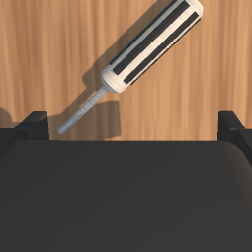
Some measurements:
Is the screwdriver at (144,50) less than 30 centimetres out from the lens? Yes.
